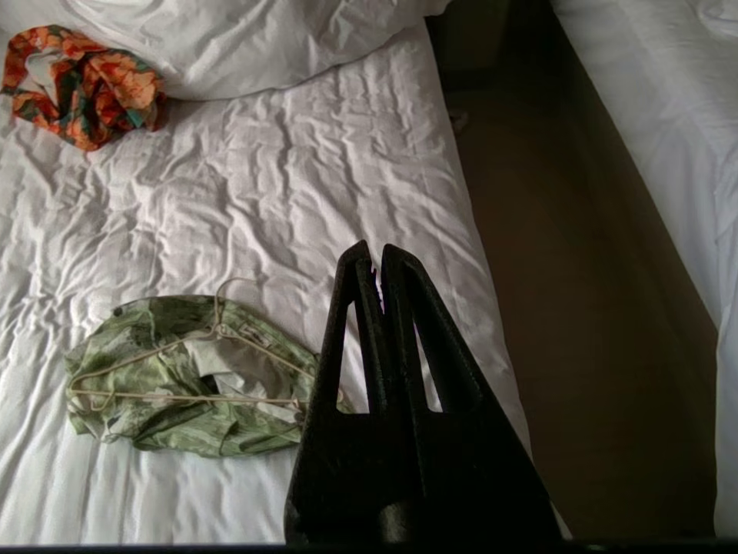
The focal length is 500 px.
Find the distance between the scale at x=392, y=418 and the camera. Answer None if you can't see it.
None
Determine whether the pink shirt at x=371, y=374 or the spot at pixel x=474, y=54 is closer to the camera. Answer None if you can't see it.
None
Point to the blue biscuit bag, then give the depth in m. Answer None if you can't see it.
None
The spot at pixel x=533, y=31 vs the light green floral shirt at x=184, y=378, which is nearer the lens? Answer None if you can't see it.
Going with the light green floral shirt at x=184, y=378.
